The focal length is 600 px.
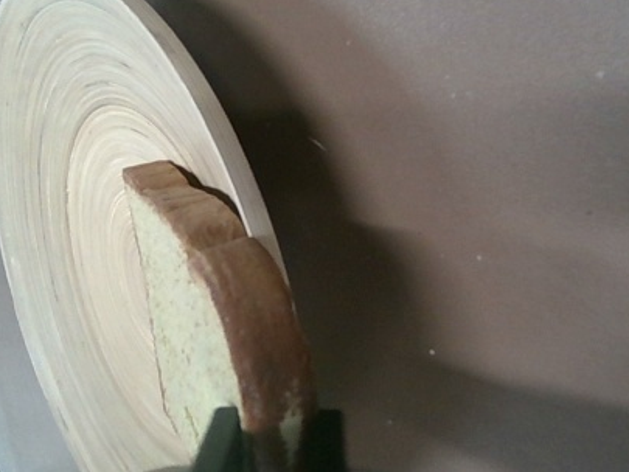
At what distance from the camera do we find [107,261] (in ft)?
1.121

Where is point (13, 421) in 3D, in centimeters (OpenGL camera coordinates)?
(-36.7, -22.6, -73.4)

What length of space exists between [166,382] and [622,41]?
20.3 centimetres

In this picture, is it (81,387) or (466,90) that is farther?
(81,387)

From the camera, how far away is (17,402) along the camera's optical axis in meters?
0.694

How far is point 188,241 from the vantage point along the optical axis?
0.164 meters

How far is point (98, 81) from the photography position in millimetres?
275

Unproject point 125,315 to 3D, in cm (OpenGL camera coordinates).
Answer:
(-10.7, -4.5, -34.0)

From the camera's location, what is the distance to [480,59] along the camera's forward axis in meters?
0.154

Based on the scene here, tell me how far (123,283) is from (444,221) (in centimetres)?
21.5

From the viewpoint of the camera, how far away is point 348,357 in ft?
0.733

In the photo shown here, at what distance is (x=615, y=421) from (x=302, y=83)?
139 mm

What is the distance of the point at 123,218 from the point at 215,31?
0.399ft

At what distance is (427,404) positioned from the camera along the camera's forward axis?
0.198 m

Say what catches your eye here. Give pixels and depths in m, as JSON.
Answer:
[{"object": "bread", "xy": [216, 305], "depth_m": 0.147}, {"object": "plate", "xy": [69, 165], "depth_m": 0.337}]

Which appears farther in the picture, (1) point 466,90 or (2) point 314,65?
(2) point 314,65

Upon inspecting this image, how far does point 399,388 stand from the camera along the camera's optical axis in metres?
0.207

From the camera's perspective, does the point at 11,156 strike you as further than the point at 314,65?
Yes
